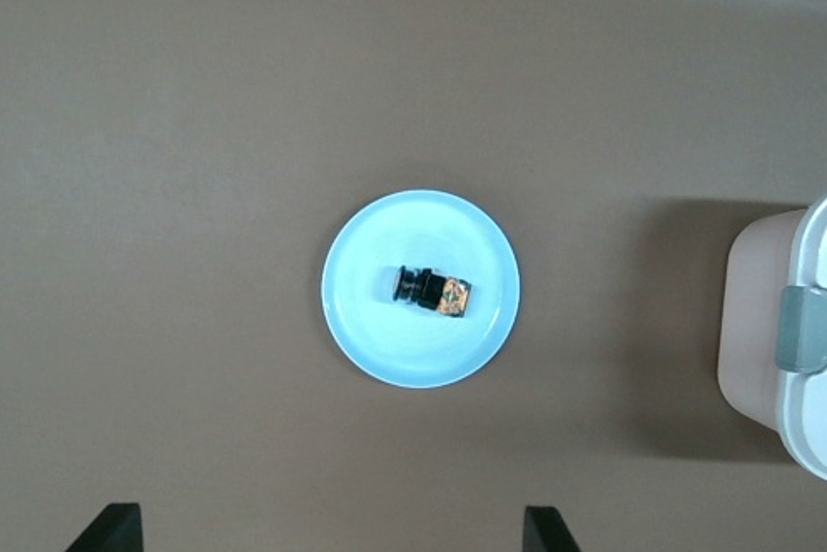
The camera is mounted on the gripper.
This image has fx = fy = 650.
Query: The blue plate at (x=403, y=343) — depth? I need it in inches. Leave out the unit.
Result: 24.7
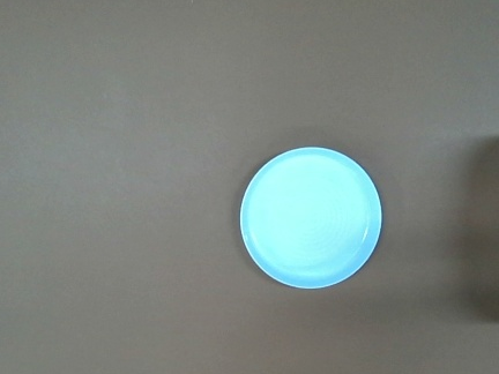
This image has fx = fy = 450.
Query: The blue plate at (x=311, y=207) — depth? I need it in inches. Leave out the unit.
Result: 23.7
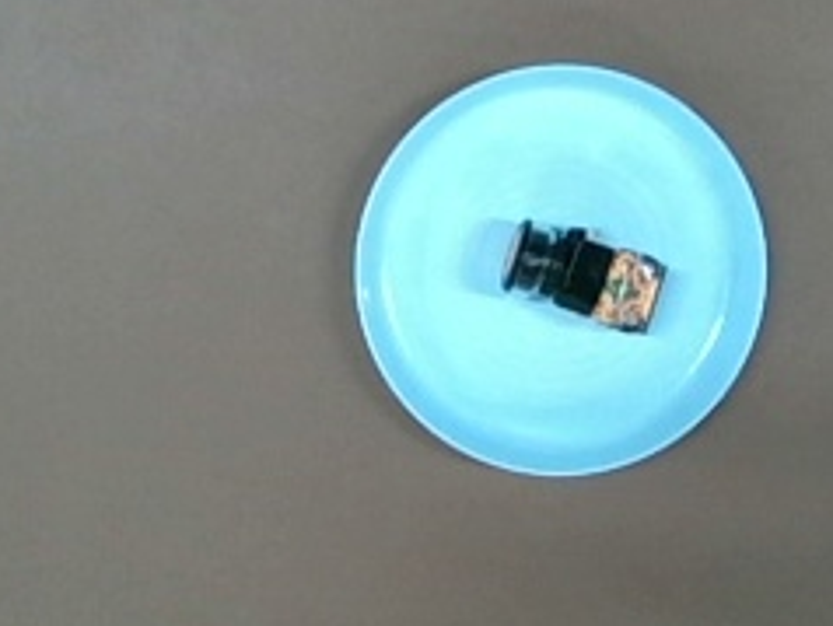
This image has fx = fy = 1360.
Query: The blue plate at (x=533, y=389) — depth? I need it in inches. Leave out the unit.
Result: 24.8
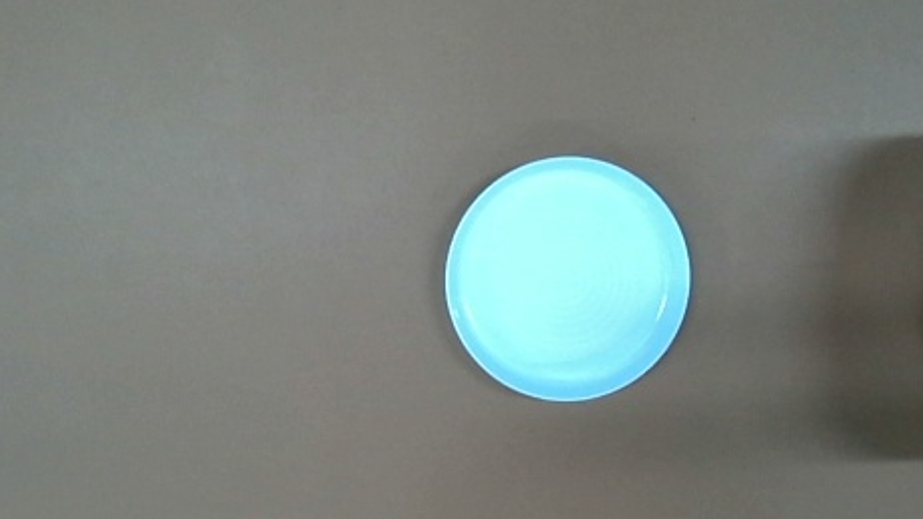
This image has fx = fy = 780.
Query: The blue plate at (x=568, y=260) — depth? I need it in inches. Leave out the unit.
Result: 23.7
